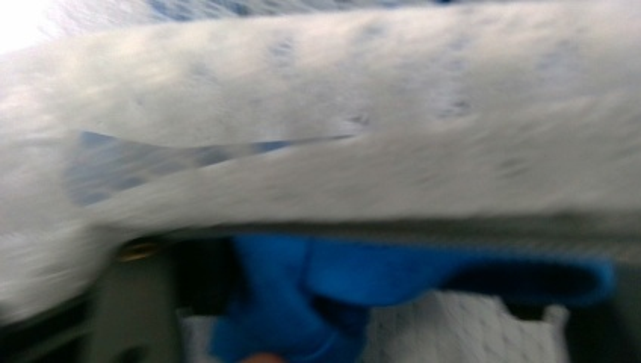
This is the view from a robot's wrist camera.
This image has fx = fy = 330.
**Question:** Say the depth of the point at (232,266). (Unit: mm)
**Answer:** Close to 74 millimeters.

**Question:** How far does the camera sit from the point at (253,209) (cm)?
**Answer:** Looks like 5.9 centimeters.

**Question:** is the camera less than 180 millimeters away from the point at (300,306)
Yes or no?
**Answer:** yes

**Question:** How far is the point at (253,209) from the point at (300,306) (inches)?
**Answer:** approx 1.1 inches

